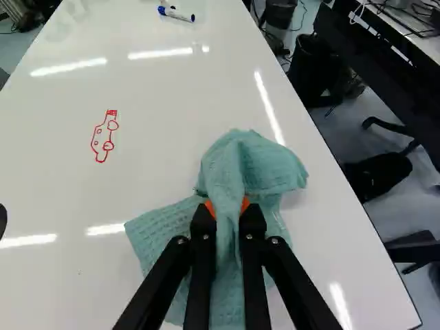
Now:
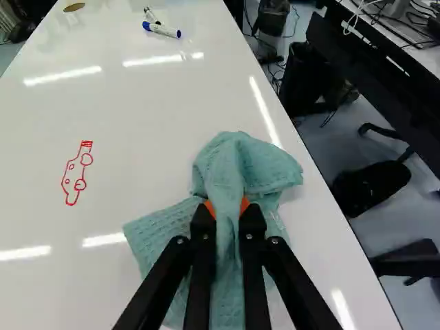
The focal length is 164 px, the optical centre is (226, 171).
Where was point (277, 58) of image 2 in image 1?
[284, 51]
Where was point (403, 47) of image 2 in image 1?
[406, 35]
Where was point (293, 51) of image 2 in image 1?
[300, 43]
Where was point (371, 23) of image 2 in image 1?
[377, 13]
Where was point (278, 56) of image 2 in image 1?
[285, 49]
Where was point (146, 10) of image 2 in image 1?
out of view
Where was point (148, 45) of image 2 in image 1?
[163, 29]
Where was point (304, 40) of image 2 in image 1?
[311, 31]
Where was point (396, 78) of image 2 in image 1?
[400, 67]
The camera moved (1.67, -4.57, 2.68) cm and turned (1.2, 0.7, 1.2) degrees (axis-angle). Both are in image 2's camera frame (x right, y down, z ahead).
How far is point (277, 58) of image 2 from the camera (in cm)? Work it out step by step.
Same point in image 1: (284, 51)
Lens distortion: small
Corrected for the turn = (284, 51) rotated by (-1.2, -0.7, -1.2) degrees = (278, 56)
Shift in y = 56 − 58 = -2 px, too small to triangulate
Depth by eye ≈ 167.4 cm
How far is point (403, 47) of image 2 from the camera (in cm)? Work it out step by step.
Same point in image 1: (406, 35)
Lens distortion: too large to triangulate
Depth by eye ≈ 38.9 cm
